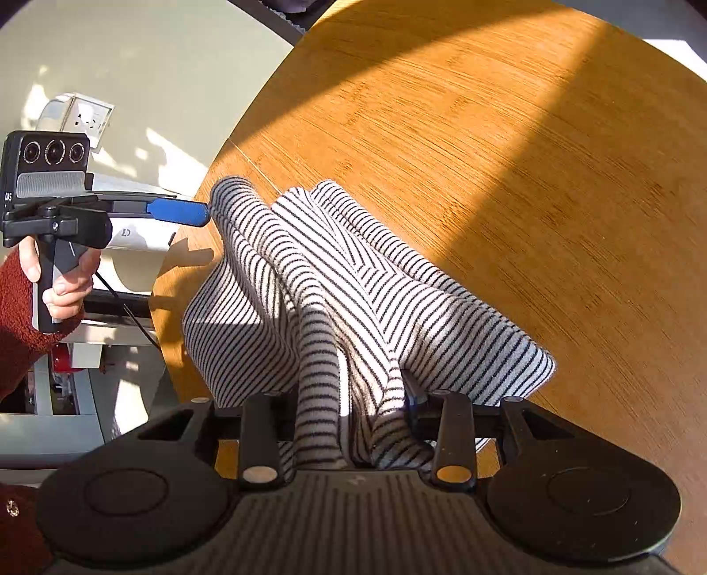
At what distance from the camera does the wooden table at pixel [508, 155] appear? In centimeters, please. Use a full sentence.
The estimated depth of the wooden table at pixel [508, 155] from the camera is 17.5 cm.

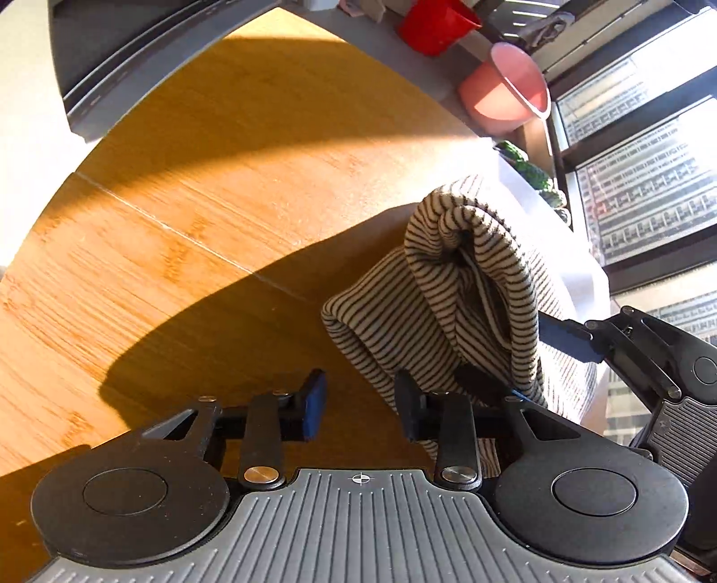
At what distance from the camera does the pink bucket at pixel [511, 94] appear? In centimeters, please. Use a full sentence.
The estimated depth of the pink bucket at pixel [511, 94] from the camera is 110.7 cm.

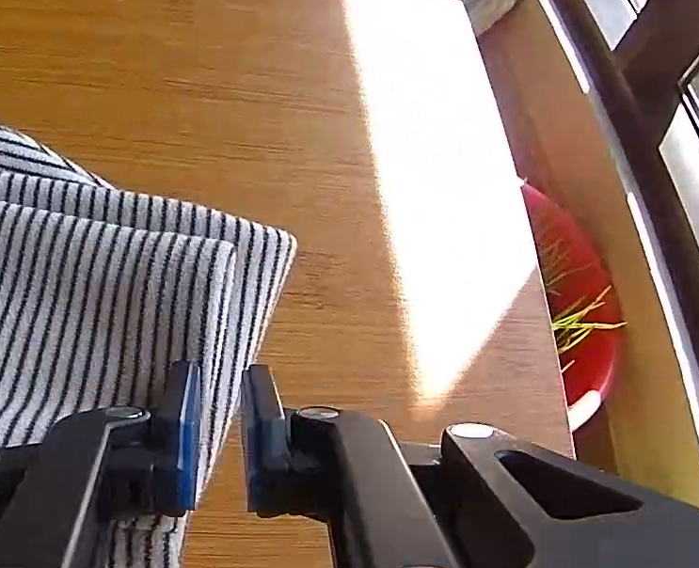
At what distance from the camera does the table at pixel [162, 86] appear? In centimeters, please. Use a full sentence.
The estimated depth of the table at pixel [162, 86] from the camera is 25.3 cm.

